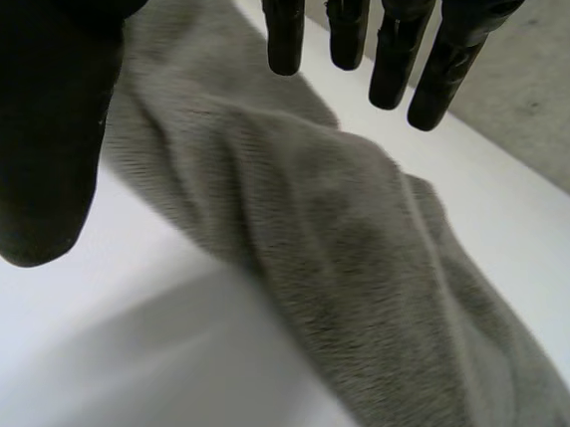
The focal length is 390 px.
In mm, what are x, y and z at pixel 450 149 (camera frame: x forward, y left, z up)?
(575, -240, 92)

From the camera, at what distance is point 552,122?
59.5cm

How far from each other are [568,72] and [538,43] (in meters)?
0.059

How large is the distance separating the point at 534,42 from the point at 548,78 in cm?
5.6

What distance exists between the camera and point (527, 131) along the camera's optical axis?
618mm

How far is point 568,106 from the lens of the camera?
580 mm

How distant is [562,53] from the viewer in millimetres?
567

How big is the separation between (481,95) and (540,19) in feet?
0.402

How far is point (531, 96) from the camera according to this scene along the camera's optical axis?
603 millimetres

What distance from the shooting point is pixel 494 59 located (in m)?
0.619

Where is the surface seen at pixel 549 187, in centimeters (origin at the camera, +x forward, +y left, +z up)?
(59.7, -39.5, 3.9)

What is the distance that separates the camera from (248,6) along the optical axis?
0.711 metres

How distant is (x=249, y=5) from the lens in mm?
713

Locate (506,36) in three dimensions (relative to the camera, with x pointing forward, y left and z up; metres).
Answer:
(0.601, -0.336, 0.269)

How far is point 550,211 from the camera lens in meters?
0.545
